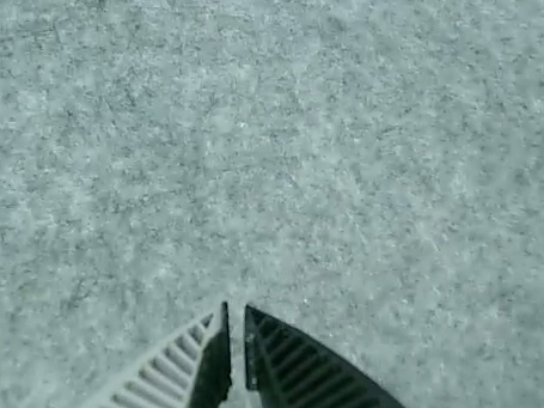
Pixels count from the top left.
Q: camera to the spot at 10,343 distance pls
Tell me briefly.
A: Approximately 0.196m.
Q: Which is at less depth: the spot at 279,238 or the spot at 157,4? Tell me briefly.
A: Looks like the spot at 279,238.
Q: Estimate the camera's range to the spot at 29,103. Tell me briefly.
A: Approximately 0.231m.
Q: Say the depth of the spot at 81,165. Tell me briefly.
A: Maybe 0.216m.
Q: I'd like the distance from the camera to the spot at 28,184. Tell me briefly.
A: About 0.217m.
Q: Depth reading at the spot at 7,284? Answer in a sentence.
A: That's 0.204m.
